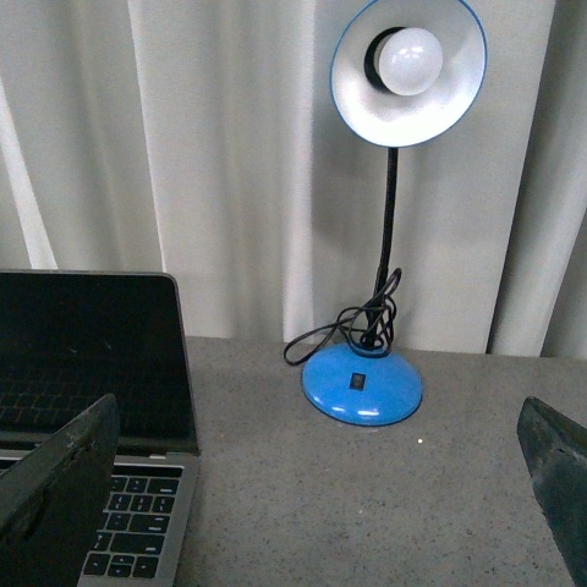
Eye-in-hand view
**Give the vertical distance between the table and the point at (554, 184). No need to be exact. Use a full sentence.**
Measured up from the table, the point at (554, 184) is at 226 mm.

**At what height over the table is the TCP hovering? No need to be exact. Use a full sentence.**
The tool tip's height over the table is 302 mm.

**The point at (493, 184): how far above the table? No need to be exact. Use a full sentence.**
Relative to the table, the height of the point at (493, 184) is 225 mm.

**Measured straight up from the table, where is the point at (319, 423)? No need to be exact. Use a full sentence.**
Relative to the table, the height of the point at (319, 423) is 0 mm.

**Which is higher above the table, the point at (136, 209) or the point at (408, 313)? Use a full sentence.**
The one that's higher is the point at (136, 209).

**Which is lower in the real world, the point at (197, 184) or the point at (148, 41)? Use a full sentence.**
The one that's lower is the point at (197, 184).

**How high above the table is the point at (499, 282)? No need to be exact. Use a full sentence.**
The point at (499, 282) is 105 mm above the table.

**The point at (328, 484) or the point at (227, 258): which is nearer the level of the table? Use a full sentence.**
Of the point at (328, 484) and the point at (227, 258), the point at (328, 484) is lower.

